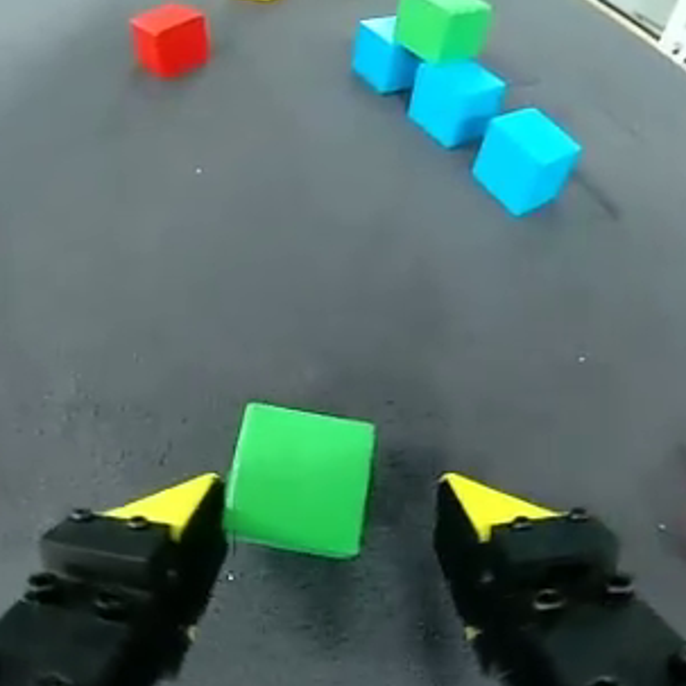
Drawing a vertical divider line midway between the blue cube at (526, 161) and the green cube at (299, 462), which side of it is the green cube at (299, 462) on, right or left?
left
In a swap of the blue cube at (526, 161) and the green cube at (299, 462), is the green cube at (299, 462)'s trip across the image toward the right or left?
right
Pulled directly away from the camera, would the green cube at (299, 462) lead the way ahead of the blue cube at (526, 161)?
no
